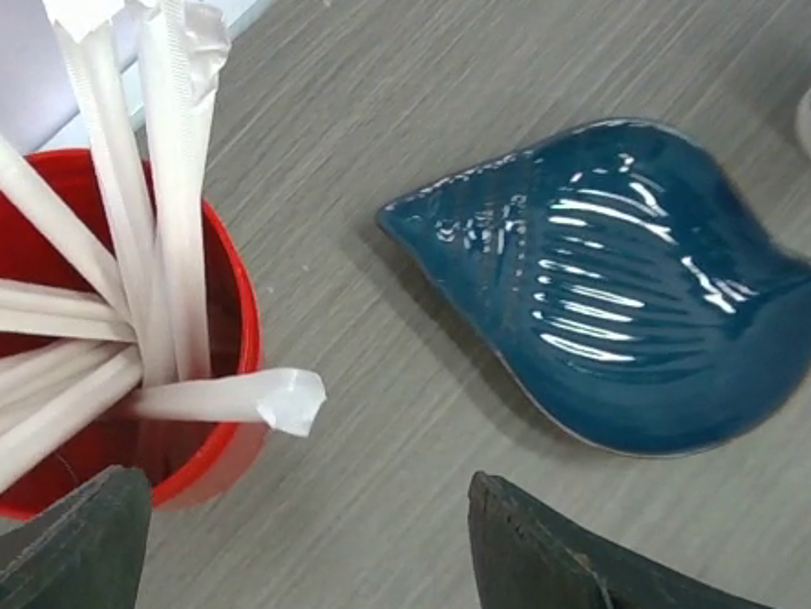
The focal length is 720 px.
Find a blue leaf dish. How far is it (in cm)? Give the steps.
Pixel: (600, 253)
Edges: (501, 157), (763, 420)
Size in the image = sqrt((763 - 501)^2 + (420 - 157)^2) = 371 px
Physical size ≈ 17.2 cm
Depth = focal length * physical size / size in the image = 720 * 17.2 / 371 = 33.4 cm
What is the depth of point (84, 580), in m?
0.11
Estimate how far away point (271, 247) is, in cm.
36.2
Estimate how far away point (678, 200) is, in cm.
34.7
